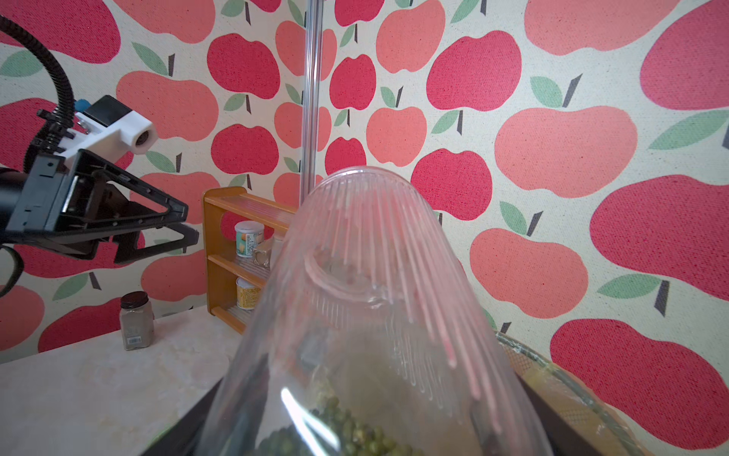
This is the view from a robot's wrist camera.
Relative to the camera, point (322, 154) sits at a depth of 84.9 cm.
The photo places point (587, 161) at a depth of 40.0 cm.
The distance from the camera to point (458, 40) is 52.3 cm.
